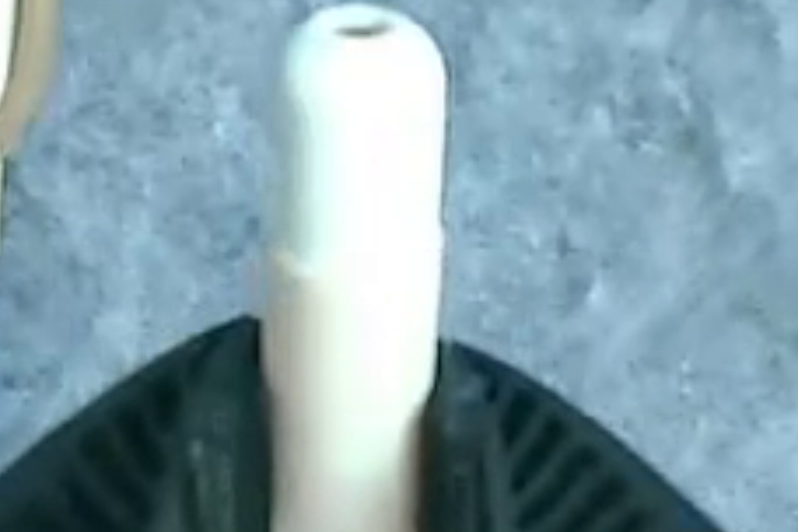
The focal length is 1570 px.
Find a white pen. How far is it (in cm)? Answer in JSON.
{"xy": [348, 257], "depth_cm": 11.4}
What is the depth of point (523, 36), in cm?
17.9
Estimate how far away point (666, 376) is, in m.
0.190
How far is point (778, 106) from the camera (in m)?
0.183
